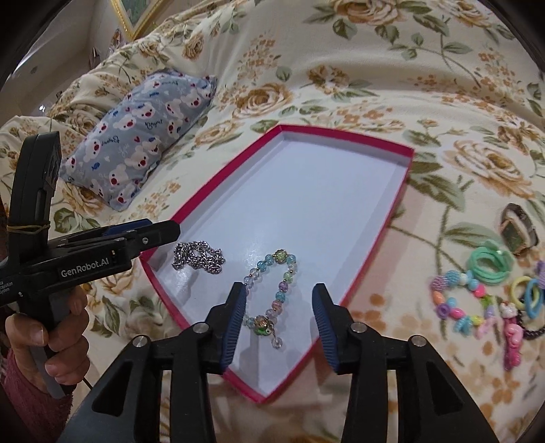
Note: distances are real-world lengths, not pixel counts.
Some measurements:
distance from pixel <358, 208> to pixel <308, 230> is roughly 5.7 cm
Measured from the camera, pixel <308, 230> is 20.4 cm away.
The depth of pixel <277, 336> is 15.0 cm.
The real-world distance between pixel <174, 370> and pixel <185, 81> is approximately 81.7 cm.
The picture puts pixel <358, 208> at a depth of 20.2 cm.
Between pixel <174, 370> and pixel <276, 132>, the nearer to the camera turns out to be pixel <174, 370>.
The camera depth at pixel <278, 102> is 46.9 cm.
